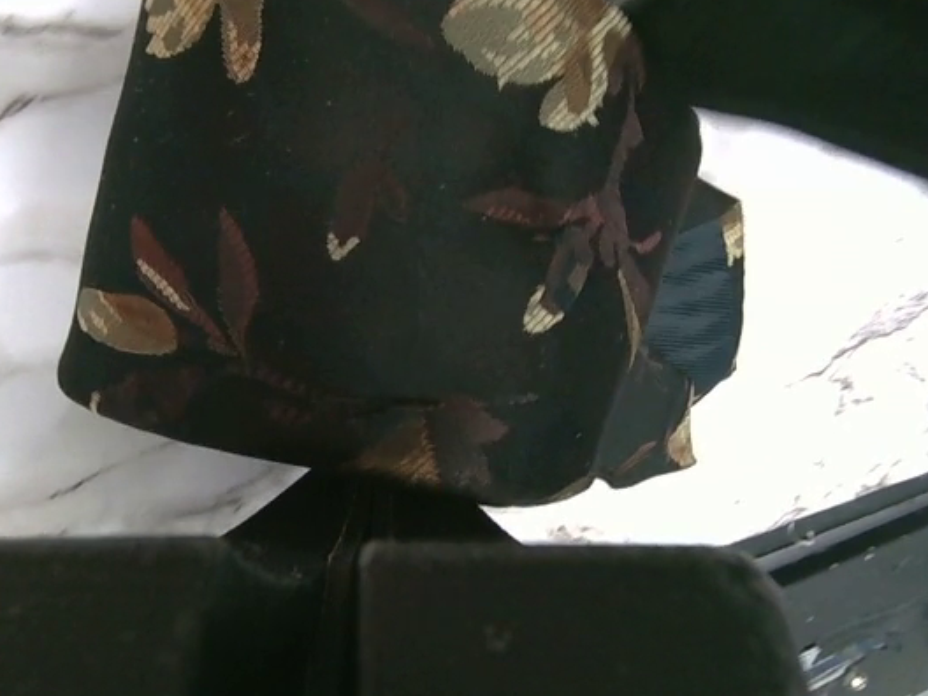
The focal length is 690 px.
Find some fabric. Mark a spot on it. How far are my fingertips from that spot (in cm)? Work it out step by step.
Where the fingertips would meet: pixel (384, 420), depth ≈ 14.9 cm
Fabric: pixel (399, 171), depth ≈ 7.6 cm
Ahead = object depth - fingertip depth = 7.6 - 14.9 = -7.3 cm
Right of the fingertips ≈ 0.5 cm
Down from the fingertips ≈ -3.7 cm
Straight-line distance = sqrt(ahead^2 + right^2 + down^2) = sqrt((-7.3)^2 + 0.5^2 + (-3.7)^2) = 8.2 cm
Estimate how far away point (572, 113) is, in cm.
8.3
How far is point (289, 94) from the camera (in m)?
0.074
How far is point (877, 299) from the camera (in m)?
0.223
